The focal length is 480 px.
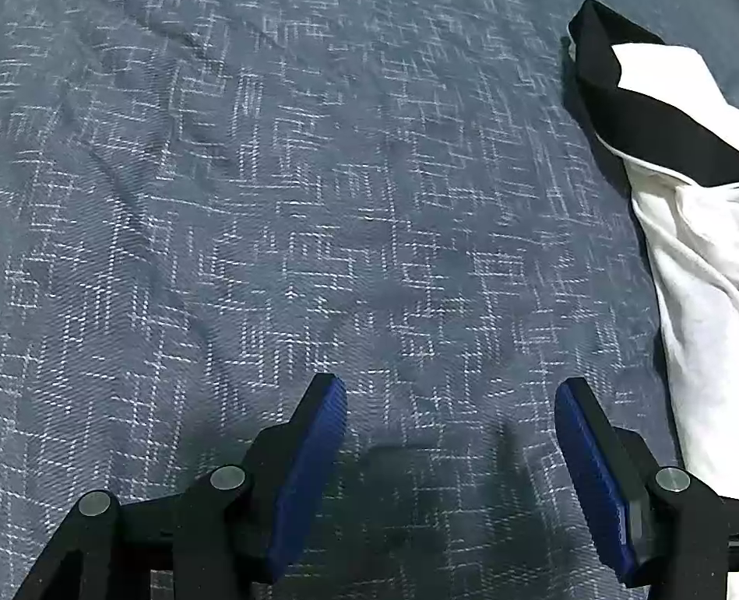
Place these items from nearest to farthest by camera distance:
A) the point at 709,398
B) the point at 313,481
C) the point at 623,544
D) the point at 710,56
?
the point at 623,544, the point at 313,481, the point at 709,398, the point at 710,56

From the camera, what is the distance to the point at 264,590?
12.5 centimetres

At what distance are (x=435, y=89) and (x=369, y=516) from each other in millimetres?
200

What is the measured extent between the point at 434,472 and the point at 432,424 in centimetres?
1.8

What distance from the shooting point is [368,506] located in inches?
5.73

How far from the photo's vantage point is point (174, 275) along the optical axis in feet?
0.522

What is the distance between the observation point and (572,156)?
235mm

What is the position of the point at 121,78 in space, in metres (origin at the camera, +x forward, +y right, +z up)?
(0.174, -0.115, 0.092)

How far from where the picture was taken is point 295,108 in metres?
0.198

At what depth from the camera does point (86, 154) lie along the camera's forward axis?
158mm

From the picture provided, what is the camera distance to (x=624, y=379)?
192 mm

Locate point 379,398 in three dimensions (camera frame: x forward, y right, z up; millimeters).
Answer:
(164, 3, -35)

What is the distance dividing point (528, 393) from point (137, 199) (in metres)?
0.169

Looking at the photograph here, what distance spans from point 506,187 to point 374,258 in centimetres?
7.9

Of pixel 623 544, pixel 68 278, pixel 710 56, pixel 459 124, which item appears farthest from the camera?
pixel 710 56

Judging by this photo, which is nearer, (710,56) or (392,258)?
(392,258)

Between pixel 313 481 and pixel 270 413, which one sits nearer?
pixel 313 481

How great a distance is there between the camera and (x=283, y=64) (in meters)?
0.205

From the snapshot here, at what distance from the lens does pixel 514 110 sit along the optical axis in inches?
9.30

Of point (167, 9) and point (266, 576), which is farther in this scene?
point (167, 9)

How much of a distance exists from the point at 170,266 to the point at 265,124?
7.5 centimetres

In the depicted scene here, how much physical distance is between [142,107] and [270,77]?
62mm

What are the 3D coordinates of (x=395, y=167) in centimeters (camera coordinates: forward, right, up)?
(20.1, 1.1, 5.7)
